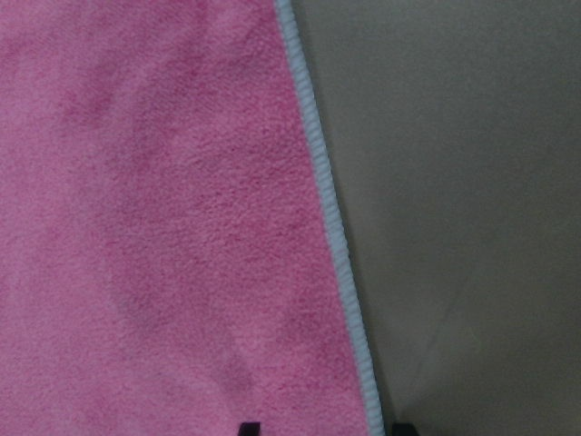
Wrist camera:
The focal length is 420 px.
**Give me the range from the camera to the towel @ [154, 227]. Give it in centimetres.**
17.1 cm

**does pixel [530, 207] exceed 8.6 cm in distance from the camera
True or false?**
true

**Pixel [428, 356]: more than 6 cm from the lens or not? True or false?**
true

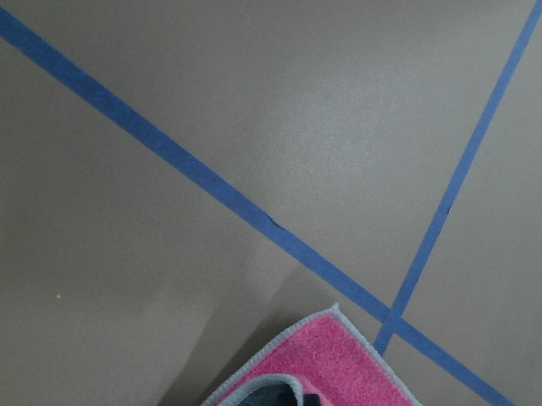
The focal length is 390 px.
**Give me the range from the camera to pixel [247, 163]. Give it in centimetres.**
20.4 cm

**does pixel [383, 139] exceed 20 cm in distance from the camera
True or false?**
true

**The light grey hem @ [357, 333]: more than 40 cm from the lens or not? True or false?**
false

